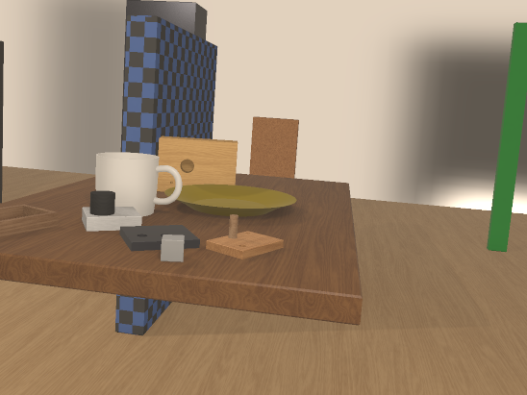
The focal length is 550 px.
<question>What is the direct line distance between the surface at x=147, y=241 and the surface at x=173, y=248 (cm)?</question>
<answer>5.2</answer>
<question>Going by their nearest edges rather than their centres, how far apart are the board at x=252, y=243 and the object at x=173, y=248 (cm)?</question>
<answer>4.2</answer>
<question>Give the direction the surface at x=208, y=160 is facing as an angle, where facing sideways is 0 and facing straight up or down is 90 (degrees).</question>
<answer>0</answer>
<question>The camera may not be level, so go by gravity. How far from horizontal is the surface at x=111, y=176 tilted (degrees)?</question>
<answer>89</answer>
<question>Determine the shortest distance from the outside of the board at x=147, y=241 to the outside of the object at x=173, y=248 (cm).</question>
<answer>2.1</answer>
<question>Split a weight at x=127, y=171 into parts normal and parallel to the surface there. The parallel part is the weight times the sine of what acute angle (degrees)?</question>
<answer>90</answer>
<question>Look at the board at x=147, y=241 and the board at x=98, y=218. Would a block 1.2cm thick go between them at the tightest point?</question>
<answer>yes</answer>
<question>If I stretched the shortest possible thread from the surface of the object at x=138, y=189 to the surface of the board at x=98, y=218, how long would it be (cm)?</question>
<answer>0.8</answer>
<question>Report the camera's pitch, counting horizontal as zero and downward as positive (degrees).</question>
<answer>10</answer>
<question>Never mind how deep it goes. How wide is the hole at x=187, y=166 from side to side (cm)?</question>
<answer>2.6</answer>
